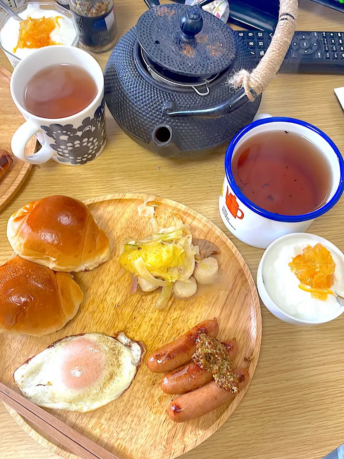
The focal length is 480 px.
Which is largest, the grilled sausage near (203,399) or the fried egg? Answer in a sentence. Between the grilled sausage near (203,399) and the fried egg, the one that would be longer end to end is the fried egg.
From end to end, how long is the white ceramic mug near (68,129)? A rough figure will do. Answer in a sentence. At full length, the white ceramic mug near (68,129) measures close to 0.12 m.
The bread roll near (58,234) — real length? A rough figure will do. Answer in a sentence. The estimated length of the bread roll near (58,234) is 0.10 m.
